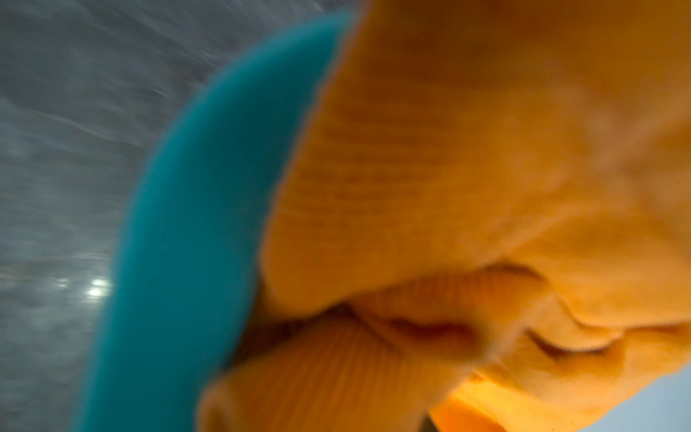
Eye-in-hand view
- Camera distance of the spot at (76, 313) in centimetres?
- 10.3 cm
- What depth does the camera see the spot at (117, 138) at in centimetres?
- 9.1 cm
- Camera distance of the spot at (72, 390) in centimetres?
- 11.2 cm
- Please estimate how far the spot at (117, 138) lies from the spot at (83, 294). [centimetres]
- 6.4 cm
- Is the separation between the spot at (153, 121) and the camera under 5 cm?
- No
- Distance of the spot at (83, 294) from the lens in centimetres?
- 10.2 cm
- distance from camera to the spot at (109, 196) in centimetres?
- 9.6 cm
